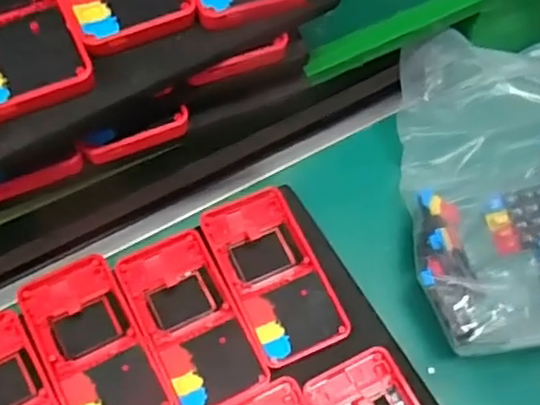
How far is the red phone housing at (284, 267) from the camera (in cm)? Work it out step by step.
Edge pixels: (236, 200), (314, 354)
True size ≈ 11.7 cm
Size in pixels = √((314 - 236)² + (354 - 200)²) = 173 px
Focal length ≈ 650 px
Depth = focal length × true size / size in pixels = 650 × 11.7 / 173 = 44.0 cm
